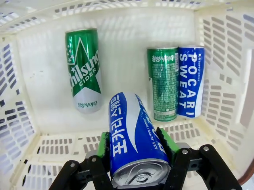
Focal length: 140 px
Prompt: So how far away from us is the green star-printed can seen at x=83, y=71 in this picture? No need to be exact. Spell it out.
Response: twenty centimetres

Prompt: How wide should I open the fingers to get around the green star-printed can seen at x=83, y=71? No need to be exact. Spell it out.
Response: five centimetres

